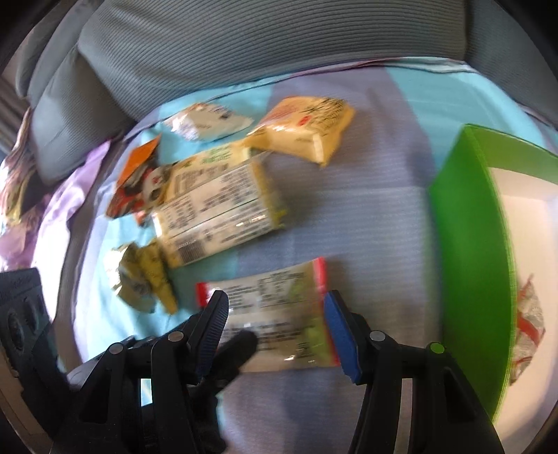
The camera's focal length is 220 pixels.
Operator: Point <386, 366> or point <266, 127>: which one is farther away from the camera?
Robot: point <266, 127>
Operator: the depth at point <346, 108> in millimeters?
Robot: 163
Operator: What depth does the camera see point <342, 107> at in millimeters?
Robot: 160
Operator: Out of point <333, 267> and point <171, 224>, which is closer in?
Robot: point <333, 267>
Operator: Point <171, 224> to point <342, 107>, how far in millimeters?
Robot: 179
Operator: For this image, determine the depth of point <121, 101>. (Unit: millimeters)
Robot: 290
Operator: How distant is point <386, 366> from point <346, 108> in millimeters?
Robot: 196
